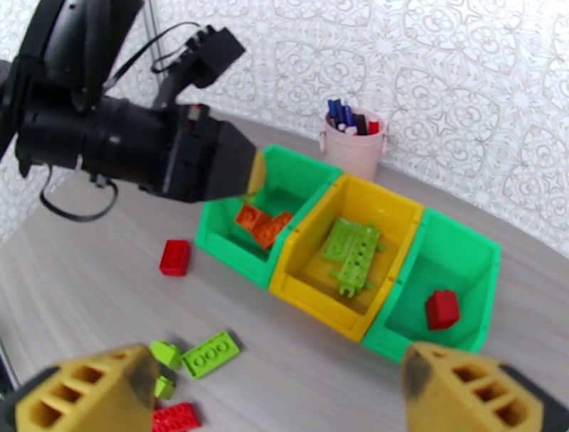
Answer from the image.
The z-distance from the camera to the orange lego @ <265, 234> is 0.411 m.
Along the tool axis, the red lego @ <443, 312> sits beyond the tool tip by 0.152 m.
The gap between the jaw tips and the yellow bin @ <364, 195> is about 0.323 m.
